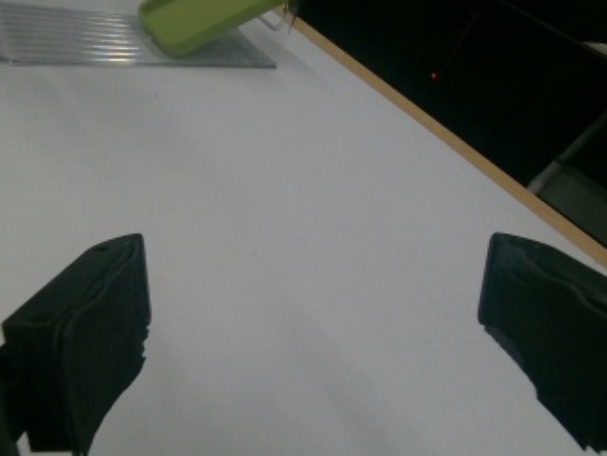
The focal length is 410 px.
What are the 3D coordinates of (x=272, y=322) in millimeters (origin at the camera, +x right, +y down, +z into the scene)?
(-16, 46, 203)

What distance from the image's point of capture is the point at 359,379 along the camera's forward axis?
7.87 inches

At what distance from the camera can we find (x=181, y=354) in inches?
6.80

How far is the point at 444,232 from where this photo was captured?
0.323m

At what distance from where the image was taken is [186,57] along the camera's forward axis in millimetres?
360

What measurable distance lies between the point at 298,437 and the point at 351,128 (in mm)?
290

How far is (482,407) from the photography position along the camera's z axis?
0.711 ft

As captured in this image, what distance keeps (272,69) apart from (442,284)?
275mm

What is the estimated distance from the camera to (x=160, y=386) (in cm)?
16.0

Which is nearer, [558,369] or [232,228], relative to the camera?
[558,369]

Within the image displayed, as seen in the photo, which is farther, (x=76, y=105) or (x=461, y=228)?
(x=461, y=228)

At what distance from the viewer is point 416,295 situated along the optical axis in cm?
25.9

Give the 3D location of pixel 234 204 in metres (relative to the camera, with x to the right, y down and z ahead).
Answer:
(-0.043, -0.015, 0.253)

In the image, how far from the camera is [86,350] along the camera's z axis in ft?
0.205

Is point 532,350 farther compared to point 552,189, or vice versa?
point 552,189

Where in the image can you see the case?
(200, 19)

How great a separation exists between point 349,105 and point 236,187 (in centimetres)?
21.1

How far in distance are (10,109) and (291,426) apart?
239 mm
